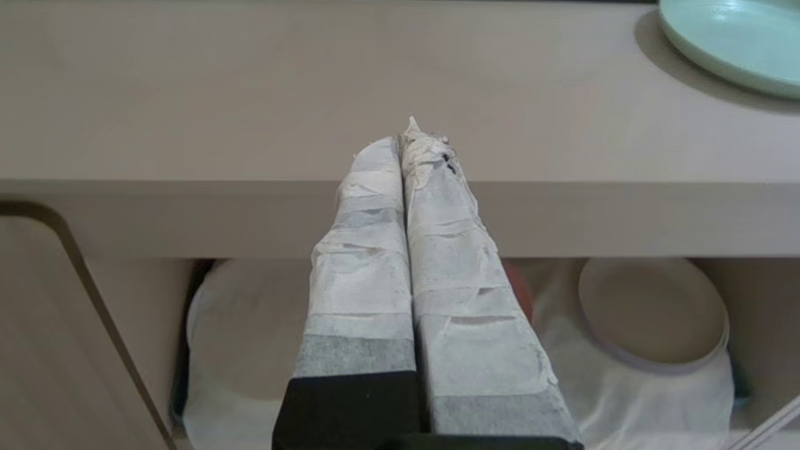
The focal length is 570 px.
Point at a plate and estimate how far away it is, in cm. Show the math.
Location: (653, 308)
Opposite edges: (583, 315), (726, 315)
Span in pixels = 726 - 583 = 143 px
True span: about 19.6 cm
Depth = focal length * true span / span in pixels = 570 * 19.6 / 143 = 78.1 cm
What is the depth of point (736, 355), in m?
0.781
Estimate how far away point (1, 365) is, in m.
0.550
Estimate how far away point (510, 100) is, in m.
0.468
